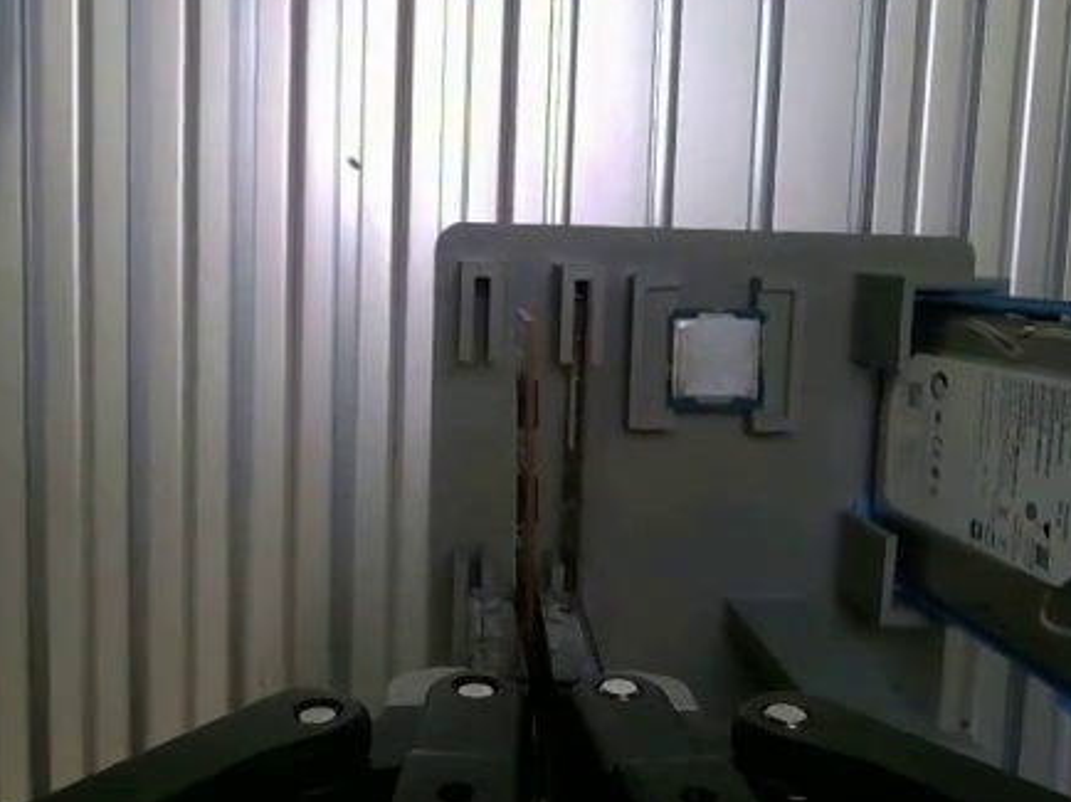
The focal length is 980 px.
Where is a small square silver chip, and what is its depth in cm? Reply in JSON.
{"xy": [716, 359], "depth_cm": 35.8}
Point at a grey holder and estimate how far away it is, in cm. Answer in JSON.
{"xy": [650, 539], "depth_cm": 37.6}
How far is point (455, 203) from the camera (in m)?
0.37
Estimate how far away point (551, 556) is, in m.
0.37
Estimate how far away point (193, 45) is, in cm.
36.3
